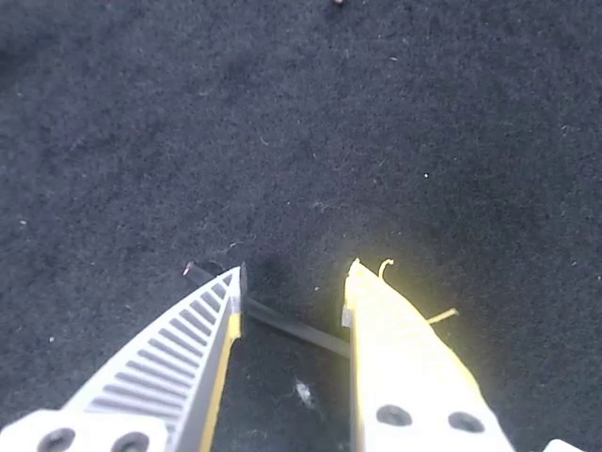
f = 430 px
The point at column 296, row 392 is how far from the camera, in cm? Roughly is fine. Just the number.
13
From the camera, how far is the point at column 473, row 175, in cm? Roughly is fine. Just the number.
14
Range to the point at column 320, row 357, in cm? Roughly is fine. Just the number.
13
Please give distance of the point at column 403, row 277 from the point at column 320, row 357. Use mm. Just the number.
36
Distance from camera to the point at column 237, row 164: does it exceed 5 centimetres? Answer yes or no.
Yes.
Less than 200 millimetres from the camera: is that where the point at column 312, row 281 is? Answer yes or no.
Yes.
